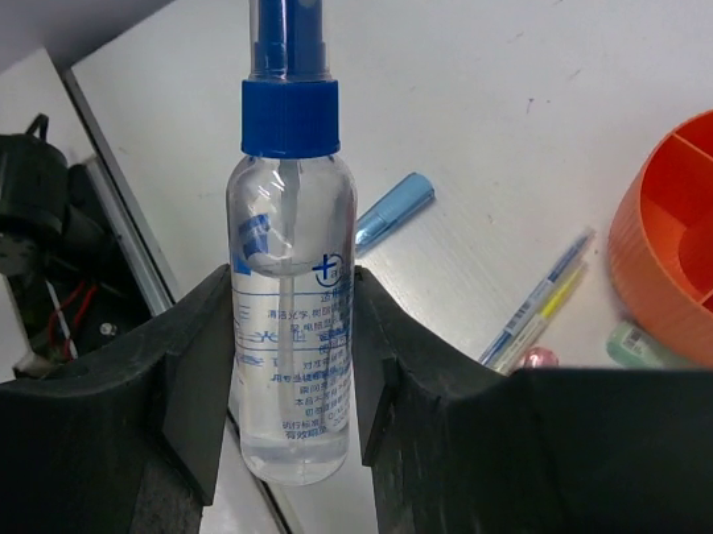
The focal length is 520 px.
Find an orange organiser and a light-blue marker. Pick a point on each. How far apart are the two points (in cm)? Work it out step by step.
Orange organiser: pixel (667, 230), depth ≈ 33.8 cm
Light-blue marker: pixel (542, 293), depth ≈ 36.3 cm
Gap across the image ≈ 8.6 cm
Depth gap = 36.3 − 33.8 = 2.5 cm
Total distance = √(gap across the image² + depth gap²) = √(8.6² + 2.5²) = 9.0 cm
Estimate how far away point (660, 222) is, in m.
0.340
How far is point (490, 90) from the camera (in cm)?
45.0
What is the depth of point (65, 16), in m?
0.599
